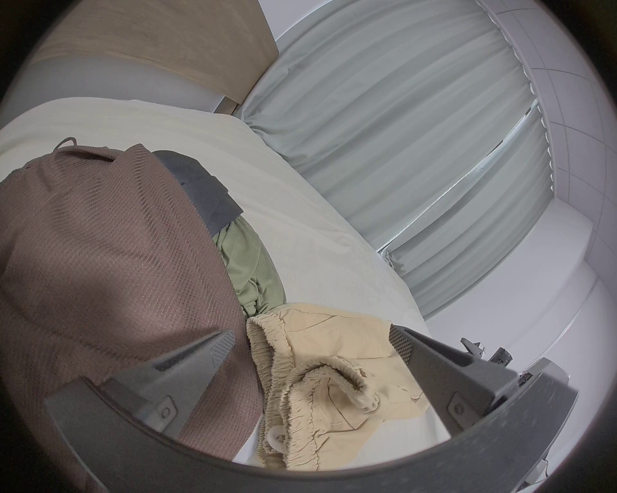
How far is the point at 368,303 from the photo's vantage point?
44.8cm

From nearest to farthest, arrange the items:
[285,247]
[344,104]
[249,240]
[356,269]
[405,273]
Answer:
[249,240] → [285,247] → [356,269] → [344,104] → [405,273]

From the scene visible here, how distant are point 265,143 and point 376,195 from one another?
0.81m

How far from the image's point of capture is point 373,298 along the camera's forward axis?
507 mm

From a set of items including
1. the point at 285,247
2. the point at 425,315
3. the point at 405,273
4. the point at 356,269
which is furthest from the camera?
the point at 425,315

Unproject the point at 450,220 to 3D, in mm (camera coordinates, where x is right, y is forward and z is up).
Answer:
(1151, 1088, 218)

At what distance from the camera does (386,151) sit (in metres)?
0.92

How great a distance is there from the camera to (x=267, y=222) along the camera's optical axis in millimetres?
327

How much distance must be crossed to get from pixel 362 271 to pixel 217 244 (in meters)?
0.55

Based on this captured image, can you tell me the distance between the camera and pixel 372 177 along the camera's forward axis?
3.342 feet

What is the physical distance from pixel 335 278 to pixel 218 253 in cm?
30.3

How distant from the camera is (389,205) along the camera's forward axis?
1120 mm

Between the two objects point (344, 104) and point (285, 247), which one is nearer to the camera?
point (285, 247)

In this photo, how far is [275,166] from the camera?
2.212 feet

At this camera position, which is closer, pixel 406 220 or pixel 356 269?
pixel 356 269

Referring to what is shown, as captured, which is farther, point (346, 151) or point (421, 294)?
point (421, 294)

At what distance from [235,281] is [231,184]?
240mm

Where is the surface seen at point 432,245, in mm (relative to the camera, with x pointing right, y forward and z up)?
(1073, 1243, 13)

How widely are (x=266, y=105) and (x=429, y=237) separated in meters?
1.52

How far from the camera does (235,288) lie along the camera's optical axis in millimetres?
150

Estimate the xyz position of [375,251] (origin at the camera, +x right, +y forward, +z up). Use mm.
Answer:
(540, 1286, -34)

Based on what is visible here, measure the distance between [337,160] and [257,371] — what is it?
110.4cm

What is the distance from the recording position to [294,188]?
2.187ft
